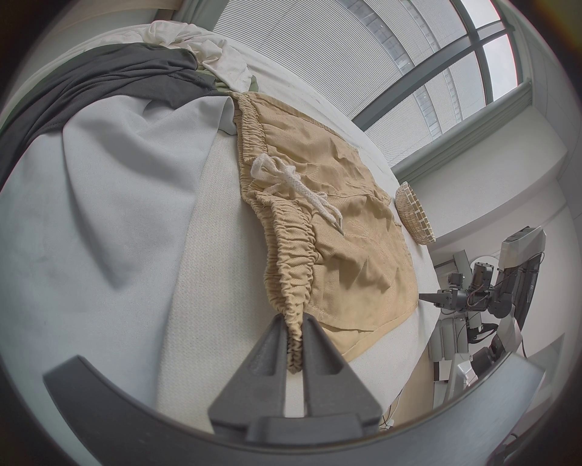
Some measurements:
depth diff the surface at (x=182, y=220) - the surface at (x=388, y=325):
-91mm
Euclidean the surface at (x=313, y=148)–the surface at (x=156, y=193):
203mm
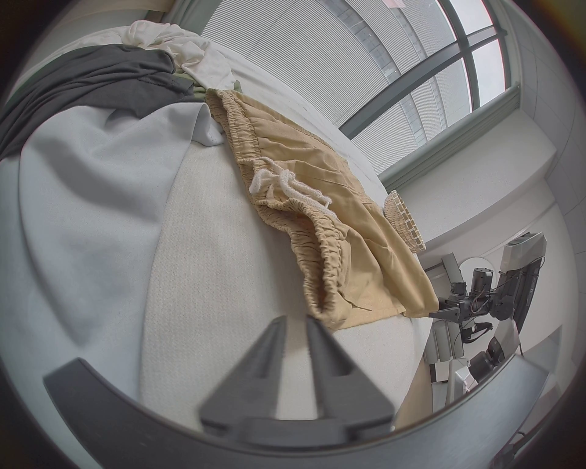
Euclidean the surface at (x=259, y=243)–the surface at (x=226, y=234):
31mm
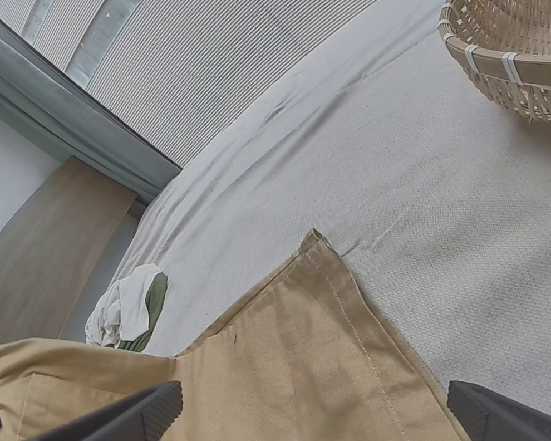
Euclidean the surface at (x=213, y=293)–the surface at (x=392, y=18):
656mm
